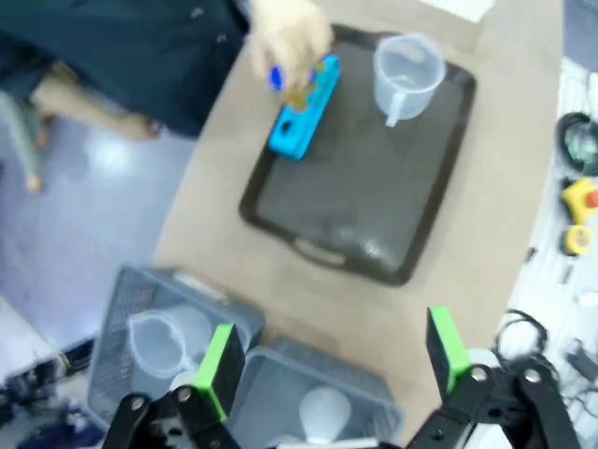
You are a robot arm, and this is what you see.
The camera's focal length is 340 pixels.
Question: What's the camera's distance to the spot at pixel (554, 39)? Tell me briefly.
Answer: The depth is 19.0 inches.

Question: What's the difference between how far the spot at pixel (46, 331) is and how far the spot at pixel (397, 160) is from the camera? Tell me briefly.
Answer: I'd say 45.6 inches.

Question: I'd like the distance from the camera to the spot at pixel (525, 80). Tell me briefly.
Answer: The depth is 19.4 inches.

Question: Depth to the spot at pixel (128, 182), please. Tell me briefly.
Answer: Roughly 63.4 inches from the viewpoint.

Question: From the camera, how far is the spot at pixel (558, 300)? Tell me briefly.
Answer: It's roughly 22.9 inches from the lens.

